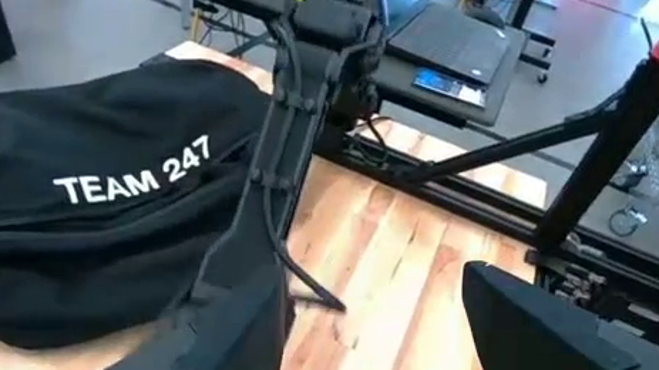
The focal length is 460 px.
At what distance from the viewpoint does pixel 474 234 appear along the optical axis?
0.69 meters

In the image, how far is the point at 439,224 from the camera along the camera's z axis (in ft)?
2.28

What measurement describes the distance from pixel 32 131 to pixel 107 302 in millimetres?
245

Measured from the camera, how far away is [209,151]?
24.96 inches

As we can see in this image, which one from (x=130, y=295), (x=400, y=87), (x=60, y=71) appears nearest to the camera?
(x=130, y=295)

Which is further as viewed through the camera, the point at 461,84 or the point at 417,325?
the point at 461,84

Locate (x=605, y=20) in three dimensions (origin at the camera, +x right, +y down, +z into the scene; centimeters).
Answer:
(244.4, -145.2, 405.7)

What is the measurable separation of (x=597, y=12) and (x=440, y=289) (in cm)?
457.8

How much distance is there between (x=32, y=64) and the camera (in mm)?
2287

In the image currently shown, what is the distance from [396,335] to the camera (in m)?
0.54

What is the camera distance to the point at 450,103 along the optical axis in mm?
961

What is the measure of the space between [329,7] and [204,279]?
255mm

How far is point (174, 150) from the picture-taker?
64.1 cm

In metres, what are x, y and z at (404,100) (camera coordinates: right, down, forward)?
(0.159, -0.177, 0.973)

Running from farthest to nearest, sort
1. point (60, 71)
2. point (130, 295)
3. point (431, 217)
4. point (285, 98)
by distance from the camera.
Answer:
point (60, 71) → point (431, 217) → point (130, 295) → point (285, 98)

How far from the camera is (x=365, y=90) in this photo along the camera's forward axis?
67.5 cm

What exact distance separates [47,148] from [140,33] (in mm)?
2428

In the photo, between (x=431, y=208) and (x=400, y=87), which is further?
(x=400, y=87)

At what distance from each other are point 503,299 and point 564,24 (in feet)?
14.29

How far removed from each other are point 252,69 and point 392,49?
352 millimetres

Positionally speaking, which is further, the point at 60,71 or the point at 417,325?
the point at 60,71

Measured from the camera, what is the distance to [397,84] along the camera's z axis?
3.203 feet

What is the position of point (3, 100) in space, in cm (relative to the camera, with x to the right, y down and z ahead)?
(-41.1, -10.7, 59.0)
